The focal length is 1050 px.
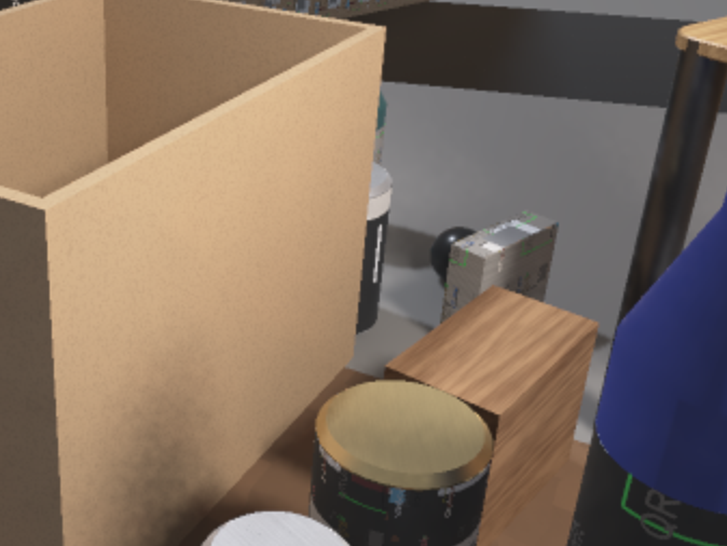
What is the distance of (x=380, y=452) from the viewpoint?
434 mm

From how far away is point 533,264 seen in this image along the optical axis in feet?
2.424

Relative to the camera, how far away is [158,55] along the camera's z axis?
26.08 inches

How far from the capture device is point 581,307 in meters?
0.796

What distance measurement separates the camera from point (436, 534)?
437mm

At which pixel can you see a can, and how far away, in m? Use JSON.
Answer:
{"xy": [402, 512], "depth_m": 0.428}

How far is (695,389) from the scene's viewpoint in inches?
13.71

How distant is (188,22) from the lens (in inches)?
25.35

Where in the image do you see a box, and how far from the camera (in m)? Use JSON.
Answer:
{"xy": [501, 260], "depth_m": 0.702}

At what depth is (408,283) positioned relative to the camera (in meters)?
0.804

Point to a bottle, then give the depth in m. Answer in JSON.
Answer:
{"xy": [715, 445], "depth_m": 0.350}
